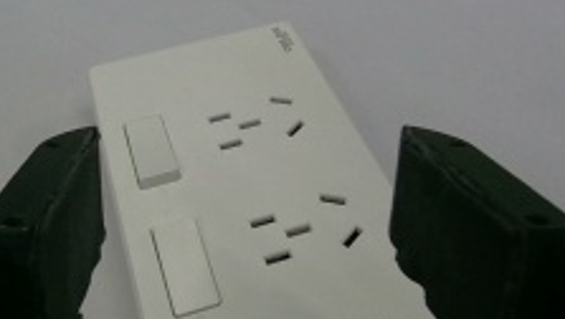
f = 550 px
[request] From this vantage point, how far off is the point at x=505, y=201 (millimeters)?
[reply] 81
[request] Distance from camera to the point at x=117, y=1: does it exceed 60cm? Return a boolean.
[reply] False
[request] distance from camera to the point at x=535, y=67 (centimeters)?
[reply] 25.2
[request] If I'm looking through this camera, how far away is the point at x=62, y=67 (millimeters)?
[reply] 237
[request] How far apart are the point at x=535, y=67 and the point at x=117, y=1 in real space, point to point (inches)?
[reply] 7.7
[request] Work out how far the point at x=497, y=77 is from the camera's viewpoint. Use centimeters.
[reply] 24.7
